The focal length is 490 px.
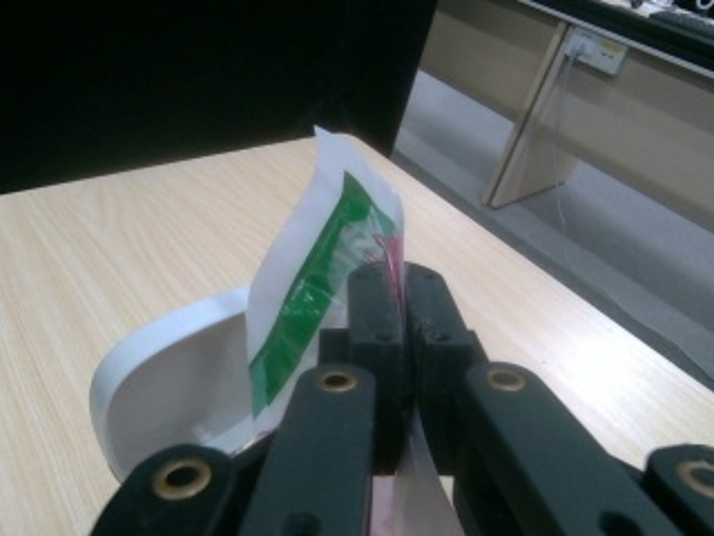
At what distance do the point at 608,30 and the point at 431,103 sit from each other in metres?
1.181

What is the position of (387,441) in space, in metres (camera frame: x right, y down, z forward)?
(0.005, 0.029, 0.080)

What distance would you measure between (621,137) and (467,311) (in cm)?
135.6

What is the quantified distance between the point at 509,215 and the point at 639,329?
0.619 metres

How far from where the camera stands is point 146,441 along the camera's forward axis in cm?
15.8

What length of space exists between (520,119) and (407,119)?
866 mm

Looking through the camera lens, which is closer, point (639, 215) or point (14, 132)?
point (14, 132)

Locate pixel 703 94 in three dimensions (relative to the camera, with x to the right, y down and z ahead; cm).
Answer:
(93.4, -46.6, 132.1)

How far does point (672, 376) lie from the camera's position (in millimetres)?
439

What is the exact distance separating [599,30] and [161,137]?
3.907 feet

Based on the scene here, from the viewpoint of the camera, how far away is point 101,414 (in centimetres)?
13.5

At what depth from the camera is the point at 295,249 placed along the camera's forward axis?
14.0 cm

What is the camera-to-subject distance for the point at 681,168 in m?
1.431

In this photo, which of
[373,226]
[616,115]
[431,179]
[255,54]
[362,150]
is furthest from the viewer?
[431,179]

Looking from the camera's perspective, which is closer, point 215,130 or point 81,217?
point 81,217

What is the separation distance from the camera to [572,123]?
1.601m

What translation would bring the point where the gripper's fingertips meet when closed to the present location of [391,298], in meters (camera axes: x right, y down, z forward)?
(0.001, -0.001, -0.017)

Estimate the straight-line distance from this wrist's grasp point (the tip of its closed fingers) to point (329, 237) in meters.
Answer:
0.031

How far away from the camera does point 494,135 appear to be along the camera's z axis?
2.159 meters

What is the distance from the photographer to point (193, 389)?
0.161 meters

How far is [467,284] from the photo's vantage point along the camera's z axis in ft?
1.566

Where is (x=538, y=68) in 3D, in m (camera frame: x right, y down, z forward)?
(0.588, -0.647, 1.580)

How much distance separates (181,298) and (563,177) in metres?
2.058

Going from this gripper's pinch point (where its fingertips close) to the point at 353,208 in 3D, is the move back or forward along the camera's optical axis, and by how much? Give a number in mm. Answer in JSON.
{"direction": "forward", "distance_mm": 21}

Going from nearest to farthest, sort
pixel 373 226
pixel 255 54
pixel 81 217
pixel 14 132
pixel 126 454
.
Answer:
pixel 373 226, pixel 126 454, pixel 81 217, pixel 14 132, pixel 255 54

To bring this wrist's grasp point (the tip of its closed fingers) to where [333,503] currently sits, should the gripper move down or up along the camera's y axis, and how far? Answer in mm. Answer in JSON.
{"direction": "down", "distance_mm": 17}

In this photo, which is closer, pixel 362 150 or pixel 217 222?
pixel 217 222
